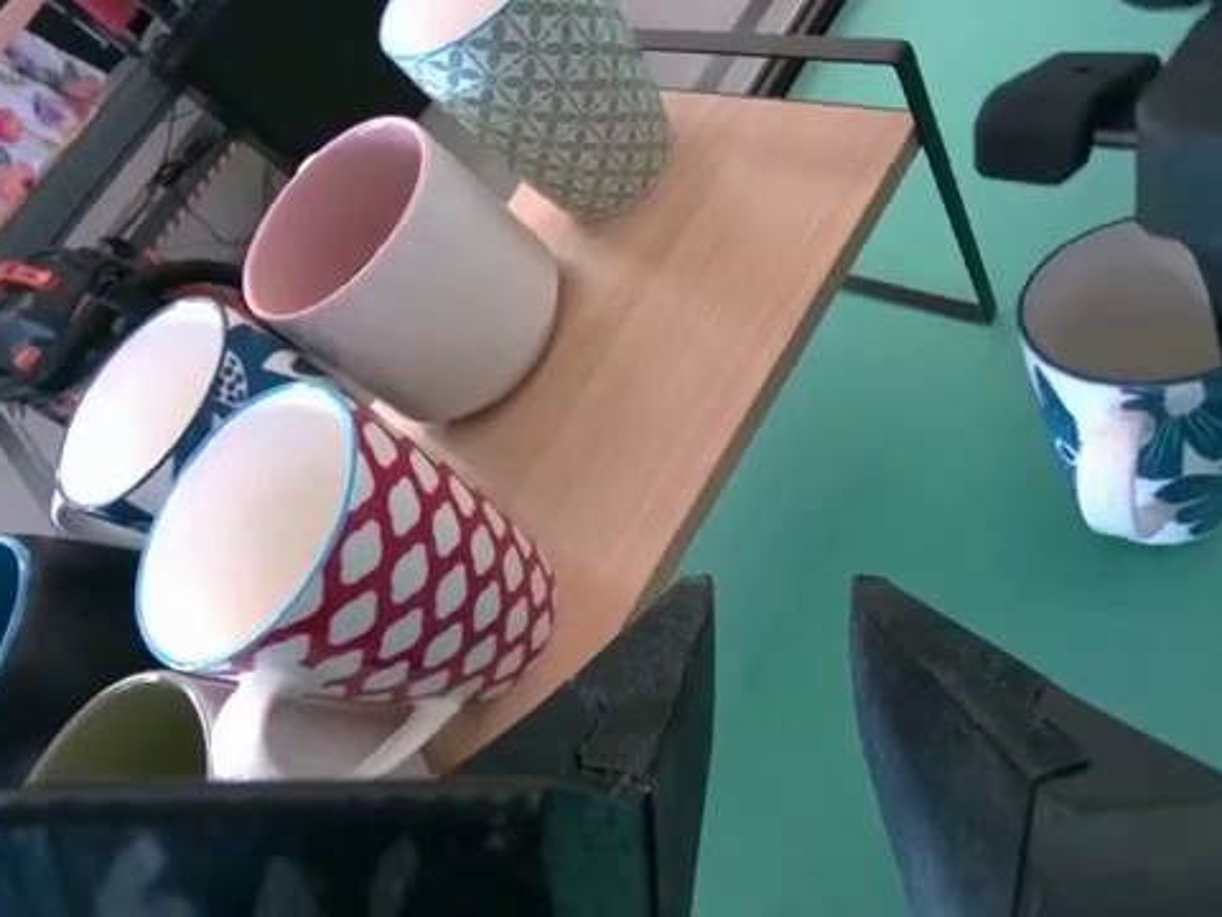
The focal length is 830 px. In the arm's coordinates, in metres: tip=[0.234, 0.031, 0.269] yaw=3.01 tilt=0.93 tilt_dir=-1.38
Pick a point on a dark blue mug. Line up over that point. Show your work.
Dark blue mug: pixel (14, 640)
Where the gripper would land: (1011, 822)
Error right in the image ≈ -0.267 m
Error up in the image ≈ 0.042 m
Image right, in the arm's axes = (cos(yaw), sin(yaw)) = (cos(3.01), sin(3.01)) = (-0.991, 0.131)
Image up, in the arm's axes = (-sin(yaw), cos(yaw)) = (-0.131, -0.991)
Move = error right × image right + error up × image up = -0.267 × (-0.991, 0.131) + 0.042 × (-0.131, -0.991) = (0.259, -0.077) m
Target = tip + move = (0.234, 0.031) + (0.259, -0.077) = (0.493, -0.046) m
Length of the move = √(0.259² + (-0.077)²) = 0.270 m
Already lined up (within 0.02 m)? 0.270 ≥ 0.02, so no
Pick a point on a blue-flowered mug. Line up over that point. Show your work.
Blue-flowered mug: pixel (1154, 408)
Where the gripper would land: (1011, 822)
Error right in the image ≈ 0.075 m
Error up in the image ≈ 0.106 m
Image right, in the arm's axes = (cos(yaw), sin(yaw)) = (cos(3.01), sin(3.01)) = (-0.991, 0.131)
Image up, in the arm's axes = (-sin(yaw), cos(yaw)) = (-0.131, -0.991)
Move = error right × image right + error up × image up = 0.075 × (-0.991, 0.131) + 0.106 × (-0.131, -0.991) = (-0.088, -0.095) m
Target = tip + move = (0.234, 0.031) + (-0.088, -0.095) = (0.146, -0.064) m
Length of the move = √((-0.088)² + (-0.095)²) = 0.129 m
Already lined up (within 0.02 m)? 0.129 ≥ 0.02, so no
